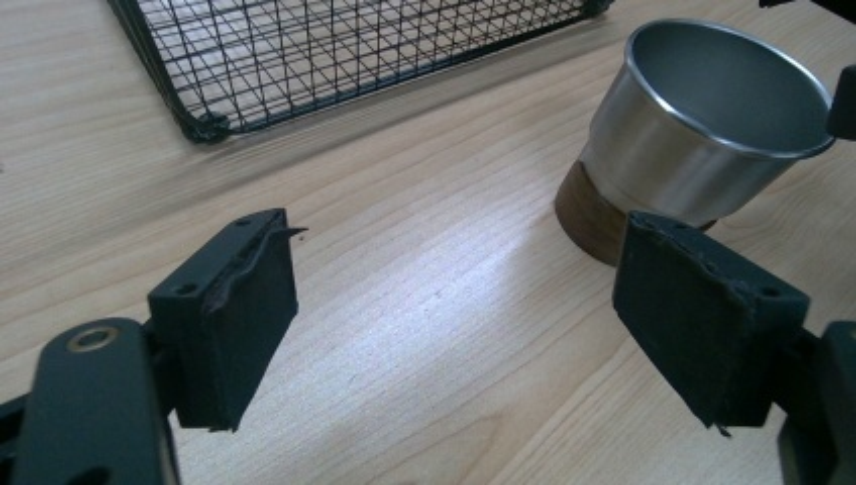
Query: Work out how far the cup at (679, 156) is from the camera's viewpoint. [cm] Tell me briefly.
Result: Relative to the camera, the cup at (679, 156) sits at a depth of 15.2 centimetres.
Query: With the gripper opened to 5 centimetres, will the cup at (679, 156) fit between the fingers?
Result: no
